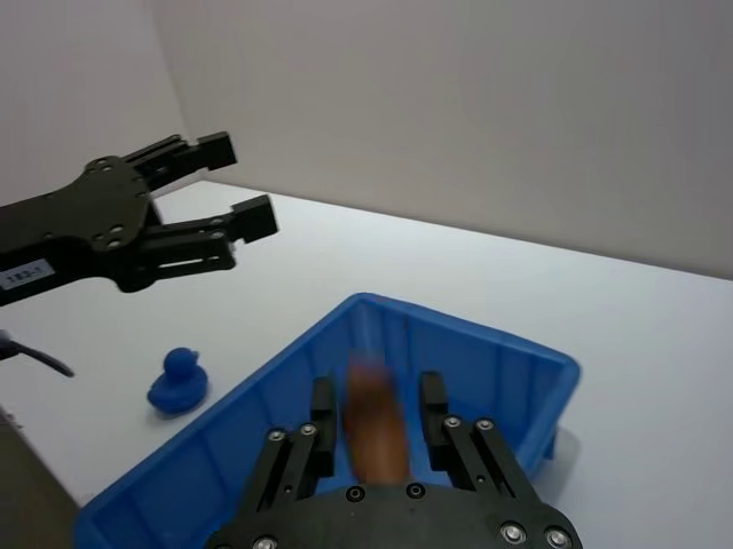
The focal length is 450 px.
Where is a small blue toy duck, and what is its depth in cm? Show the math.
Position in the image: (178, 382)
Edges: (166, 415), (197, 353)
Apparent span = sqrt((197 - 166)**2 + (415 - 353)**2) = 69 px
Physical span ~ 5.7 cm
Distance = focal length * physical span / apparent span = 450 * 5.7 / 69 = 37.2 cm
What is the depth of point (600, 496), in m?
0.274
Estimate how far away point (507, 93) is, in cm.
49.4
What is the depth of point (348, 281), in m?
0.528
